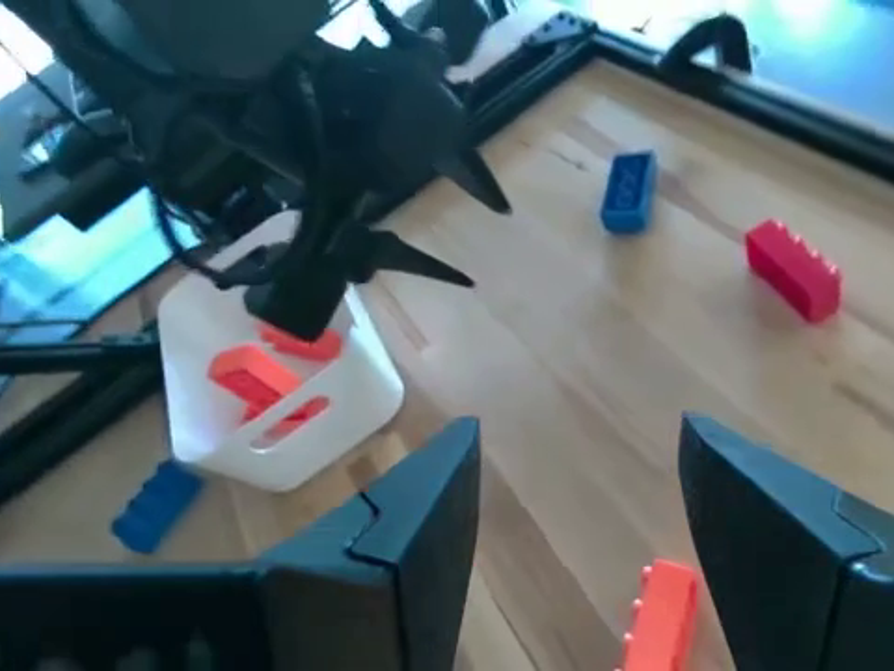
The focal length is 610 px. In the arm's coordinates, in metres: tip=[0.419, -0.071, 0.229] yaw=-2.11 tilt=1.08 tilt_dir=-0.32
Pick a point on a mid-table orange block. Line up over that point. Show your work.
Mid-table orange block: at (663, 612)
Going straight down, the gripper lands: below the picture
Offset right in the picture: about -0.027 m
Offset up in the picture: about 0.024 m
Picture right, in the arm's axes = (cos(yaw), sin(yaw)) = (cos(-2.11), sin(-2.11)) = (-0.513, -0.858)
Picture up, in the arm's axes = (-sin(yaw), cos(yaw)) = (0.858, -0.513)
Move = offset right * picture right + offset up * picture up = -0.027 * (-0.513, -0.858) + 0.024 * (0.858, -0.513) = (0.034, 0.011) m
New position = tip + move = (0.419, -0.071) + (0.034, 0.011) = (0.453, -0.060) m
Distance to move = sqrt(0.034^2 + 0.011^2) = 0.036 m
Lined up to begin with (within 0.02 m)? 0.036 >= 0.02, so no
